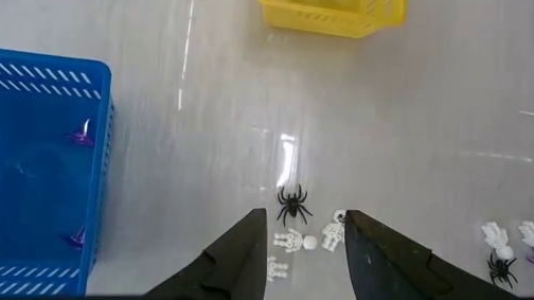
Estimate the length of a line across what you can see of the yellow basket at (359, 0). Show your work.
Real size ≈ 10.8 cm
Edges: (262, 4), (406, 4)
Apparent size = 406 - 262 = 144 px
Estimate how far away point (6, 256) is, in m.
0.245
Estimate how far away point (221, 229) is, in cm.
27.6
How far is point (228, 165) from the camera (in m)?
0.281
